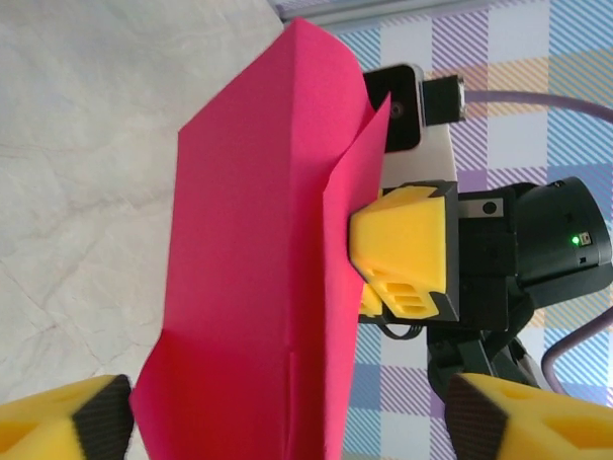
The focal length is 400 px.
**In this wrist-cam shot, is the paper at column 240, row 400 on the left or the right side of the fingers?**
left

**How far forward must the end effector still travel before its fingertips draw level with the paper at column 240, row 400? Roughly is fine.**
about 1 centimetre

